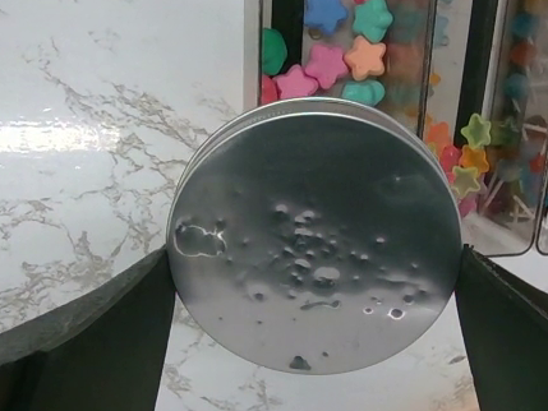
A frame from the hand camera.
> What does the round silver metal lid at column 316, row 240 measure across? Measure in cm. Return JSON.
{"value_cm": 7.9}
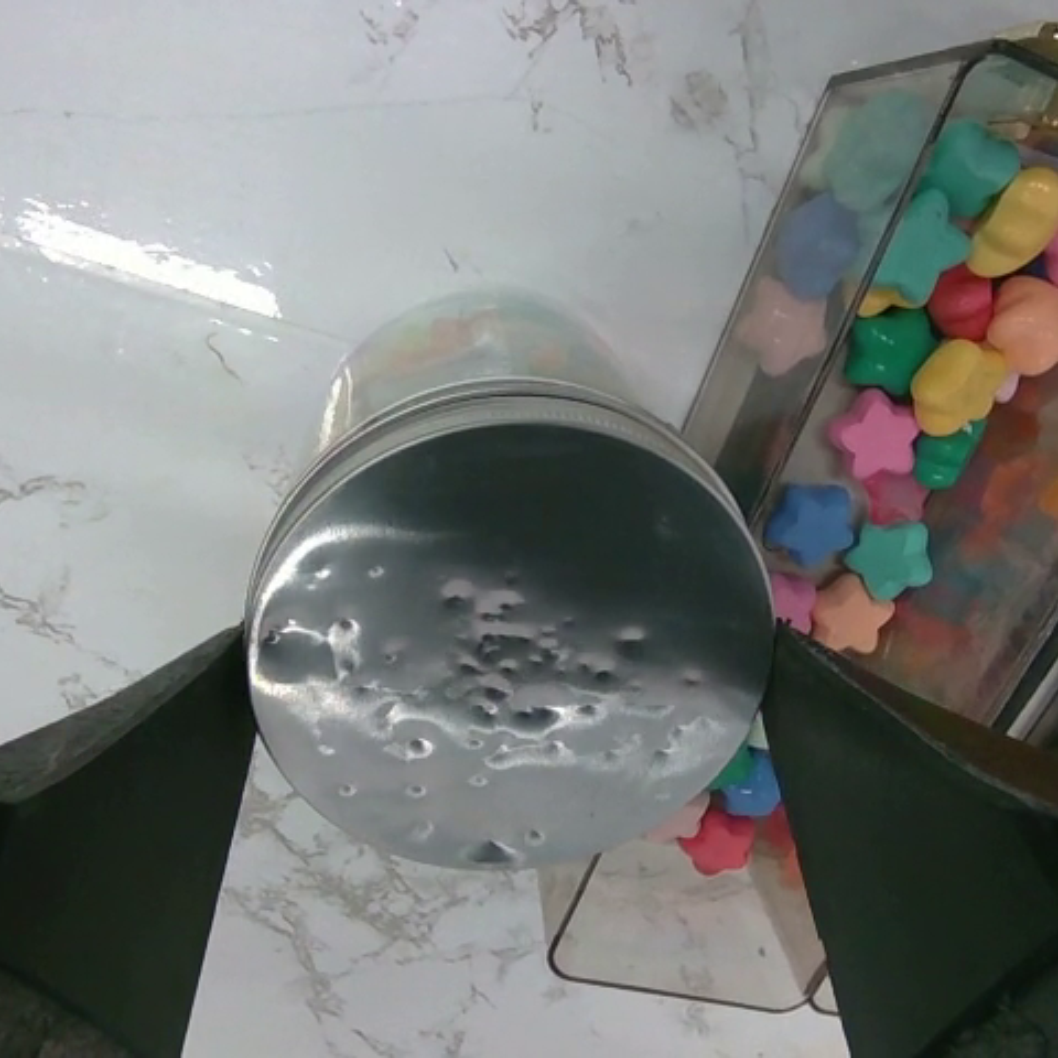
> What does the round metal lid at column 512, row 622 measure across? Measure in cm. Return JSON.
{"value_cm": 7.9}
